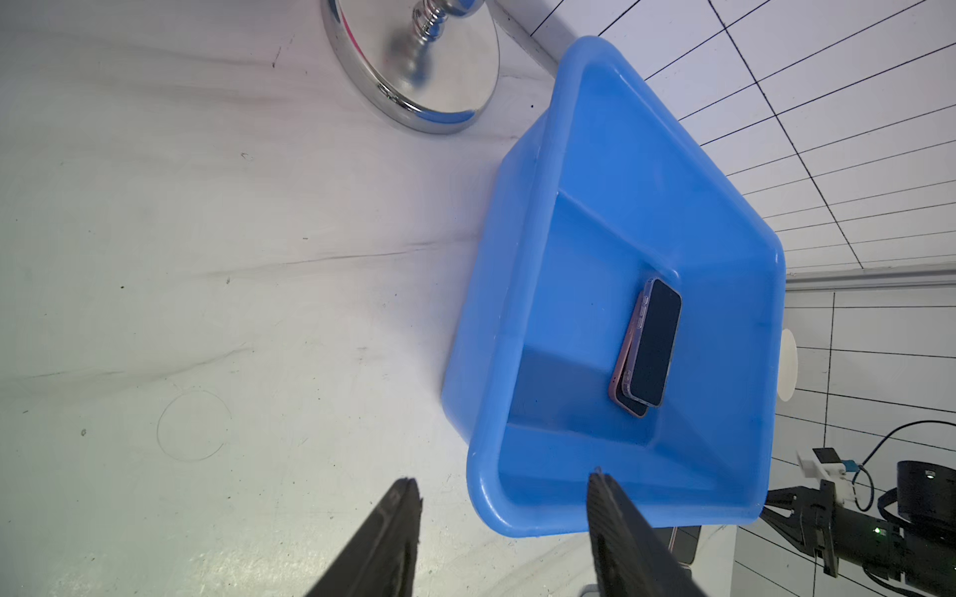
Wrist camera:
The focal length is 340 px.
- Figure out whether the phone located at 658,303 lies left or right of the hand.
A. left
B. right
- B.
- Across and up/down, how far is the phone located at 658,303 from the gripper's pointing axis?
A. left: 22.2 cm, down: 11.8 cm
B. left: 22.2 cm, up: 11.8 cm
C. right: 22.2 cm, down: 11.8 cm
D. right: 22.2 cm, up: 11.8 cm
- C.
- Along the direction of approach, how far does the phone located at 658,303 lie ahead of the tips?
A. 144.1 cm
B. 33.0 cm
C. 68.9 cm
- B.
